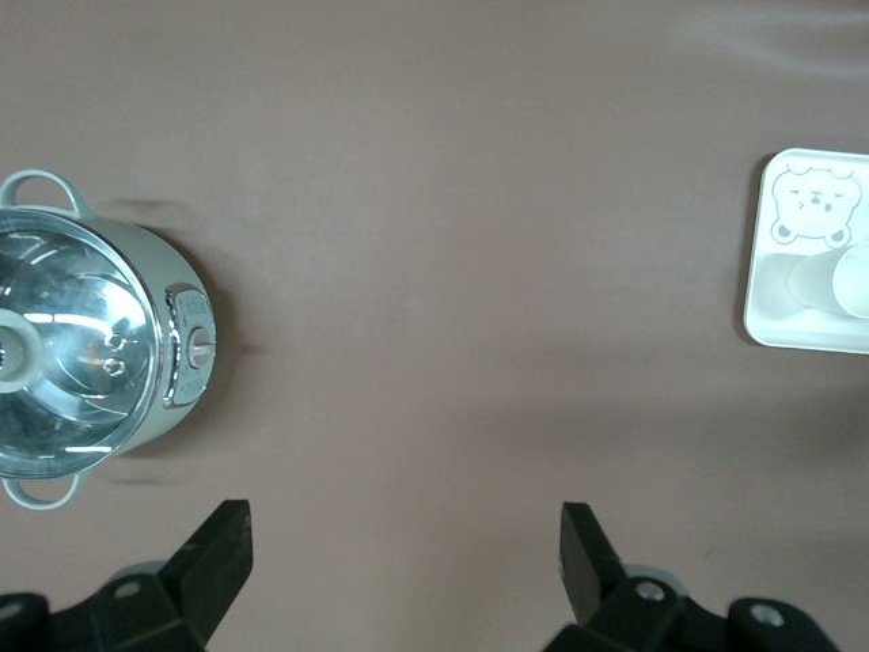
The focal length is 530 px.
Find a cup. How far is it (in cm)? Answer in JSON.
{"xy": [828, 281], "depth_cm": 52.7}
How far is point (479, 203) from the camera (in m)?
0.591
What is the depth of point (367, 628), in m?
0.631
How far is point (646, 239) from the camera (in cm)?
59.8
